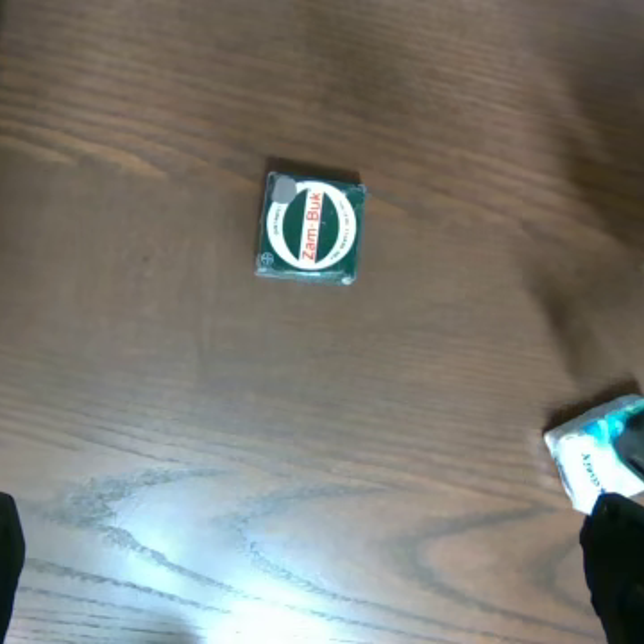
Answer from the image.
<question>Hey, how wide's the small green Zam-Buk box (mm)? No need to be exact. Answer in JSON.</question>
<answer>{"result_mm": 61}</answer>
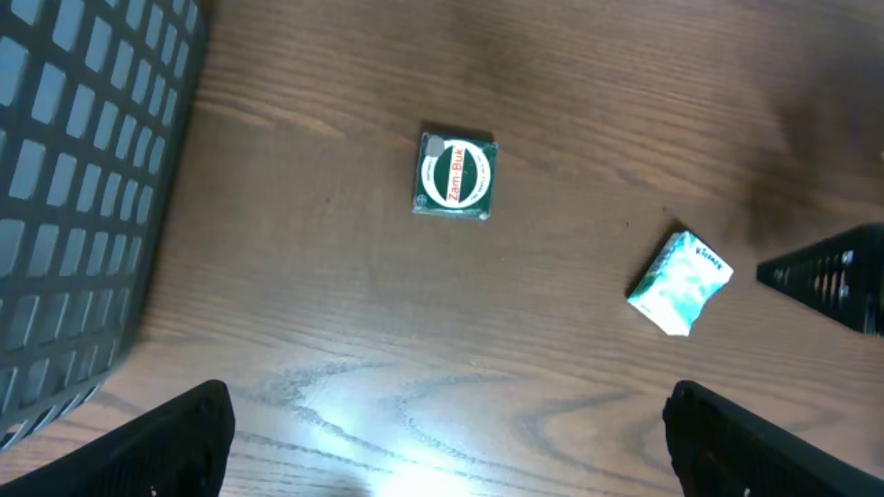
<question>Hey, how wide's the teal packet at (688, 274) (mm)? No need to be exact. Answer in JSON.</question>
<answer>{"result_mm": 51}</answer>
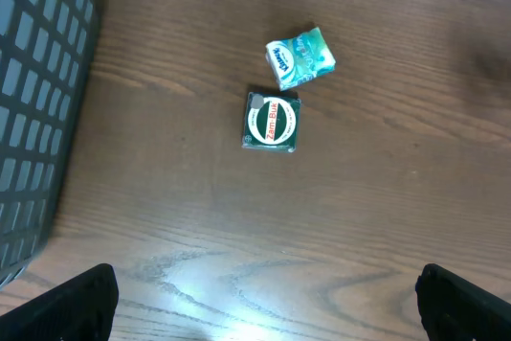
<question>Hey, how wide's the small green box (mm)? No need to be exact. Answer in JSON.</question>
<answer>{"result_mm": 60}</answer>
